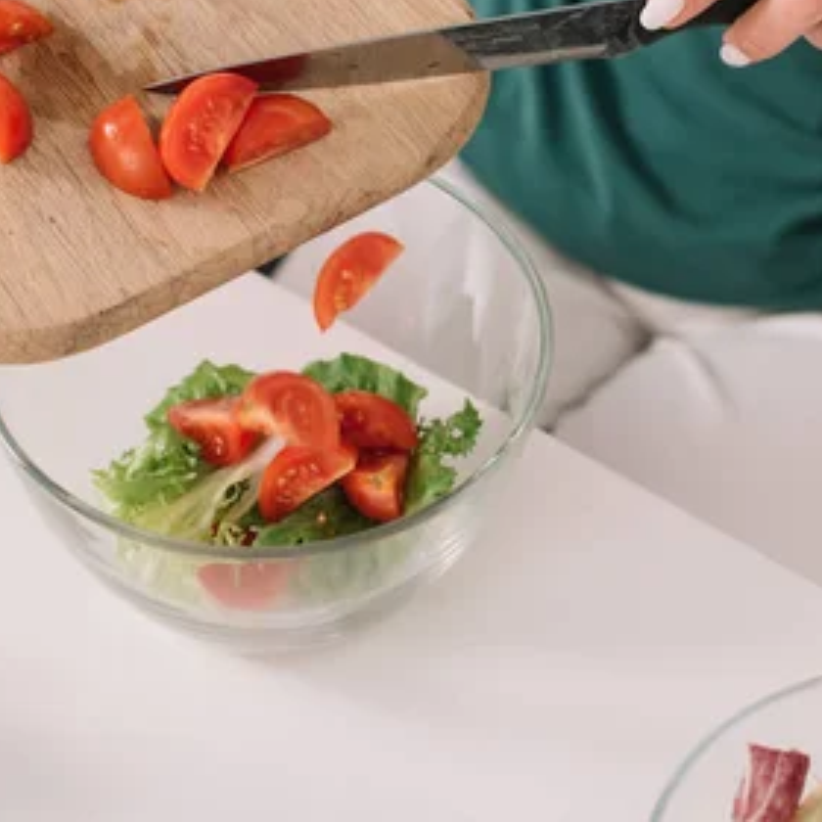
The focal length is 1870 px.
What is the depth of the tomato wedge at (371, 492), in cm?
90.6
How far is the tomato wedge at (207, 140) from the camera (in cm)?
90.0
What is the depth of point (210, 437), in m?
0.919
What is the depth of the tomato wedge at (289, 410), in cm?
89.1
